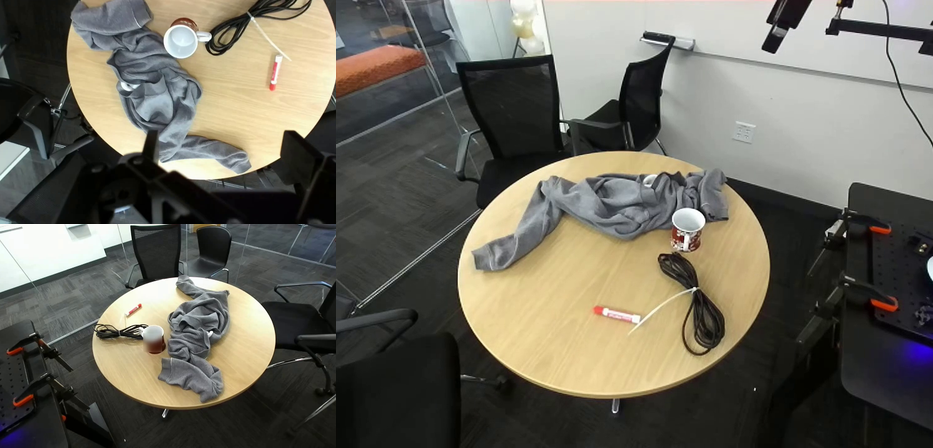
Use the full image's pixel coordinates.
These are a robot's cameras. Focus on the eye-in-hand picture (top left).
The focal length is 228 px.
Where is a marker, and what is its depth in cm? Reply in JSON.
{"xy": [275, 73], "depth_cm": 71.4}
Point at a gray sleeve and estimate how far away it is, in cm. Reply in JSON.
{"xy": [211, 152], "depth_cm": 89.3}
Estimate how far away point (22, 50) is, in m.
1.59
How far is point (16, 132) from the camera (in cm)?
126.8
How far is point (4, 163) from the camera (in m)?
2.02
